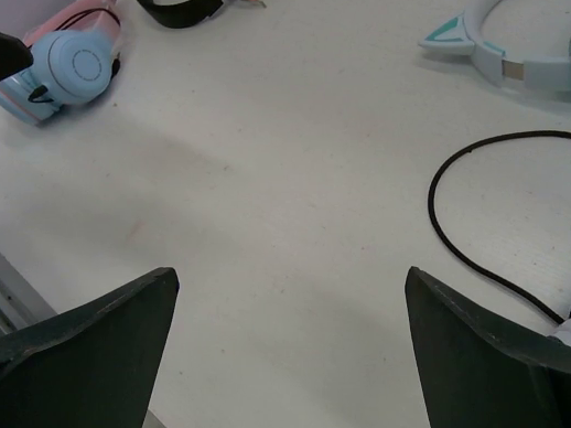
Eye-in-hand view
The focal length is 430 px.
- closest to cam between the point at [74, 329] and the point at [397, 28]? Reply in plain English.
- When the point at [74, 329] and the point at [397, 28] are compared by distance to the camera, the closer is the point at [74, 329].
- Okay, the point at [190, 291] versus the point at [534, 195]: which one's closer to the camera? Reply in plain English.
- Of the point at [190, 291] and the point at [534, 195], nearest the camera position is the point at [534, 195].
- the point at [312, 111] vs the point at [54, 399], which is further away
Reply in plain English.
- Of the pair the point at [312, 111] and the point at [54, 399], the one farther out is the point at [312, 111].
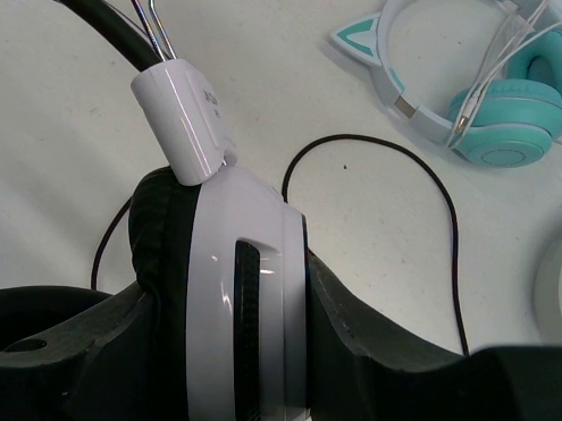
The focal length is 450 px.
- closest to cam between the point at [554, 260] and the point at [209, 314]? Reply in plain English.
- When the point at [554, 260] and the point at [209, 314] are compared by distance to the camera, the closer is the point at [209, 314].
- Okay, the point at [131, 375] versus the point at [467, 49]: which one's closer to the camera? Reply in plain English.
- Of the point at [131, 375] and the point at [467, 49], nearest the camera position is the point at [131, 375].
- the point at [26, 348] vs the point at [69, 221], which is further away
Reply in plain English.
- Of the pair the point at [26, 348] and the point at [69, 221], the one farther out is the point at [69, 221].
